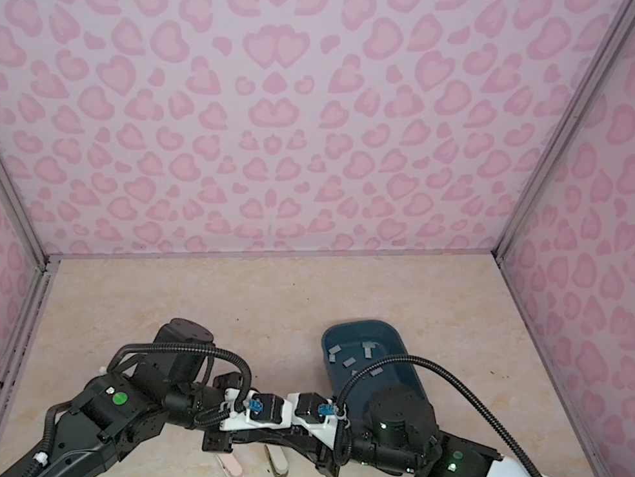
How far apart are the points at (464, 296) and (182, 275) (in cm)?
68.2
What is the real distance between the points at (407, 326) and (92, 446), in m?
0.812
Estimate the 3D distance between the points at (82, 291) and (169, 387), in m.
0.718
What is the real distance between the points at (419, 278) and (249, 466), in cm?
62.7
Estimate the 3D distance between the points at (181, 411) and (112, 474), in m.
0.390
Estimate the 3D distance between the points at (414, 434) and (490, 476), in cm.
9.2
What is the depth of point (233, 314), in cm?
111.3
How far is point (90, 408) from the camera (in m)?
0.508
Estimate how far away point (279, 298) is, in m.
1.145
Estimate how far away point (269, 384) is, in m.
0.999
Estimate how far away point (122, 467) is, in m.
0.891
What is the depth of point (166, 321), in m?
1.105
